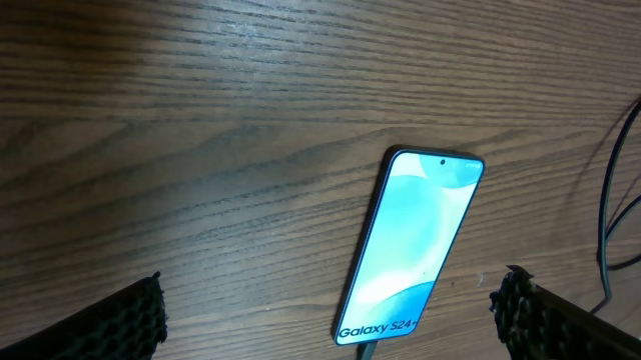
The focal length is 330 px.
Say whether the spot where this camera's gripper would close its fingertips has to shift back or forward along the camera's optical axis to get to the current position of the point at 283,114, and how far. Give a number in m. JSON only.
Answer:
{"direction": "forward", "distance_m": 0.066}

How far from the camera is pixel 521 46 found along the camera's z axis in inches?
7.68

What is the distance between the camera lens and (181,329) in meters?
0.194

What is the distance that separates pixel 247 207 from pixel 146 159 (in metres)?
0.055

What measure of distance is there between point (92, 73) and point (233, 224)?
93 mm

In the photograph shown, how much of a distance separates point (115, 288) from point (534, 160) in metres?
0.288

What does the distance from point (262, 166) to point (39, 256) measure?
0.110 meters

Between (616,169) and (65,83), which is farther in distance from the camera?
(616,169)

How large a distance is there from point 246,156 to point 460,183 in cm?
13.9

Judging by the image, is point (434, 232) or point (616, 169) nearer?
point (434, 232)

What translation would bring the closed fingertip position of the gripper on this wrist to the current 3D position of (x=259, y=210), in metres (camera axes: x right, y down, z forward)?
(-0.033, -0.017, 0.084)

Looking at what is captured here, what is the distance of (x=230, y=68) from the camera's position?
14.4 centimetres

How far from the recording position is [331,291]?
0.742ft

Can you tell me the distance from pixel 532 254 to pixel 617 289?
21.8 cm

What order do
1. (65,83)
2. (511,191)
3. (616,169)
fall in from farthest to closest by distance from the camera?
(616,169), (511,191), (65,83)

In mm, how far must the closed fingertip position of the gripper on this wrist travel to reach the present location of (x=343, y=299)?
149

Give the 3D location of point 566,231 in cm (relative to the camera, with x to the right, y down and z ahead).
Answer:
(23.2, 4.8, 30.6)

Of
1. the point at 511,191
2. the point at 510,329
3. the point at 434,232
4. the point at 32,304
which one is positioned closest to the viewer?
the point at 510,329

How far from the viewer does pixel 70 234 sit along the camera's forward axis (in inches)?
5.86

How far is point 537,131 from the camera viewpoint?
0.761 feet

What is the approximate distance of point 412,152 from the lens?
0.192 metres

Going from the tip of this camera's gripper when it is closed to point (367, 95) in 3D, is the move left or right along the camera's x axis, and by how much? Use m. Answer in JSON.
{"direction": "right", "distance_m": 0.025}

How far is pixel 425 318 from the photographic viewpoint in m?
0.283

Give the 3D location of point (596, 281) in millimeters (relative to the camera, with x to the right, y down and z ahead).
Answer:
(321, 118, 376)

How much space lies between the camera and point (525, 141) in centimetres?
23.1

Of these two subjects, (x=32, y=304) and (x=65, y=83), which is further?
(x=32, y=304)

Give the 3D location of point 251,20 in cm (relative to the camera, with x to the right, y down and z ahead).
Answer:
(-3.0, -6.9, 13.9)
